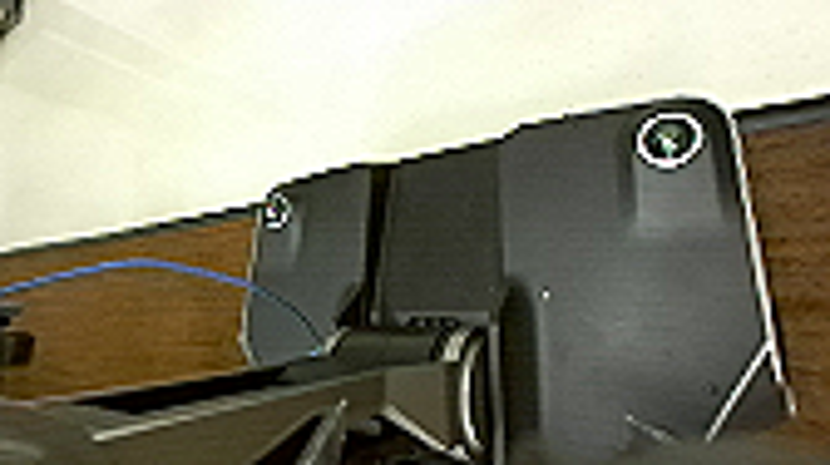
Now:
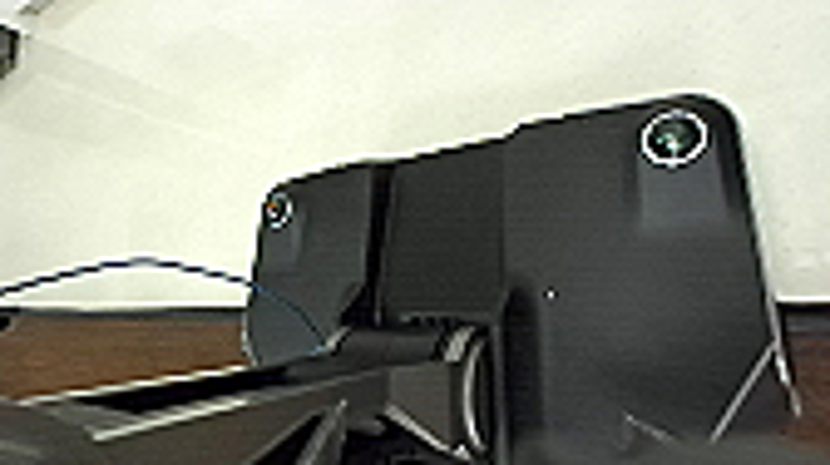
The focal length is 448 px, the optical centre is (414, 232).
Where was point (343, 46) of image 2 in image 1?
[343, 49]
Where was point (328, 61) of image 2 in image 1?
[328, 63]
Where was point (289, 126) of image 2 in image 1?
[289, 127]
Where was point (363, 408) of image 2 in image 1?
[361, 408]
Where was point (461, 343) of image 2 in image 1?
[459, 343]
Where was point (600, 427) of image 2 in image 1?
[596, 427]
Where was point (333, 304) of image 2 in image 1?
[332, 304]
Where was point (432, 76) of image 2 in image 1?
[431, 78]
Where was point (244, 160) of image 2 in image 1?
[245, 162]
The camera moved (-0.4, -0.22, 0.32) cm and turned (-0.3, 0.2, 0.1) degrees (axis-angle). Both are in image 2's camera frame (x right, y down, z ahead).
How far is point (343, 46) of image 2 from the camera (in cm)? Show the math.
Same point in image 1: (343, 49)
Lens distortion: small
With the camera's turn undone = (343, 49) rotated by (0.3, -0.2, -0.1) degrees = (341, 46)
Parallax in x = 341 − 343 = -2 px, too small to triangulate
Depth ≈ 104.9 cm
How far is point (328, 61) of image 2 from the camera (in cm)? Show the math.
Same point in image 1: (328, 63)
Lens distortion: small
With the camera's turn undone = (328, 63) rotated by (0.3, -0.2, -0.1) degrees = (326, 60)
Parallax in x = 326 − 328 = -2 px, too small to triangulate
Depth ≈ 106.6 cm
